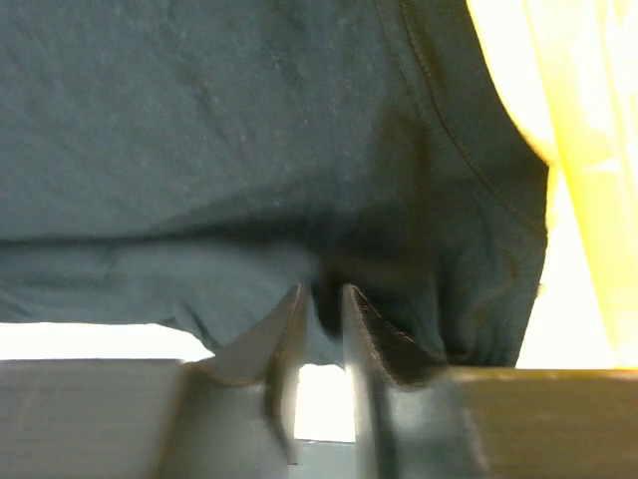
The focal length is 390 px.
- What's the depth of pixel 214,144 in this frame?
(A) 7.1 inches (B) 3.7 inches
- (A)
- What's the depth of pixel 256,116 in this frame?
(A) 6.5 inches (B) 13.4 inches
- (A)
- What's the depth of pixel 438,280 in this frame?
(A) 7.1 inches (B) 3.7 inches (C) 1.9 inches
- (A)
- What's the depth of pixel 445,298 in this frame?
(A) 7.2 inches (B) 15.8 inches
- (A)
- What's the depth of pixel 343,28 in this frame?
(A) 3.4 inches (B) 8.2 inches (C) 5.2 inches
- (C)
